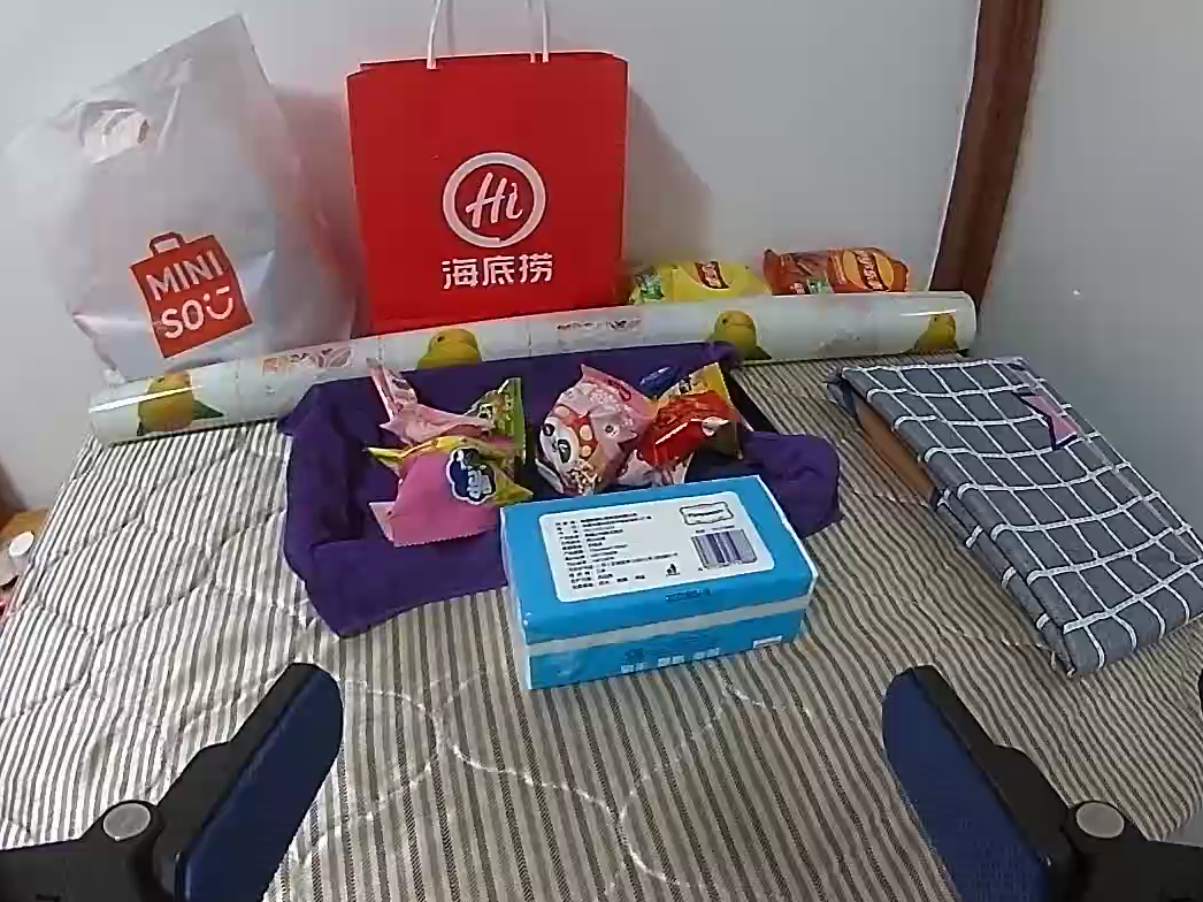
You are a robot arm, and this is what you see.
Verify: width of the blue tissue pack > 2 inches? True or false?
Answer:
true
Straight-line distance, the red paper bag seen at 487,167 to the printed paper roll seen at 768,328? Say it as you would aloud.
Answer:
eleven inches
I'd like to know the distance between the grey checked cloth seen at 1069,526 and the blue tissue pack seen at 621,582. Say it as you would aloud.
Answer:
fourteen inches
